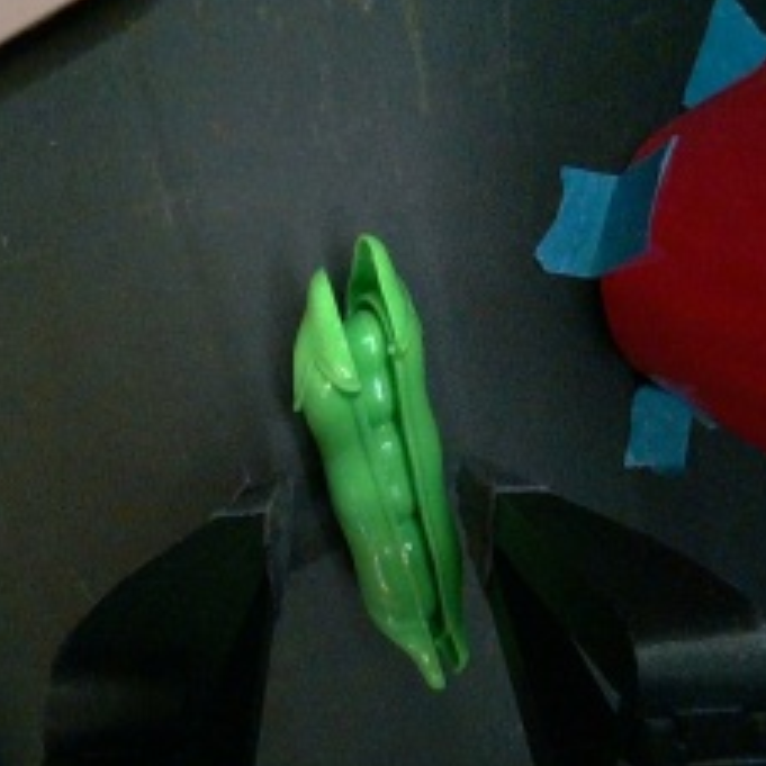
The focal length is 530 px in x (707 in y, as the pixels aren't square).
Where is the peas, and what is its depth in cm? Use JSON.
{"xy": [366, 393], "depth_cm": 13.6}
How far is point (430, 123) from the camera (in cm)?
15.5
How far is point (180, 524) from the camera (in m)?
0.15
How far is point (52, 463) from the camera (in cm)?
14.5
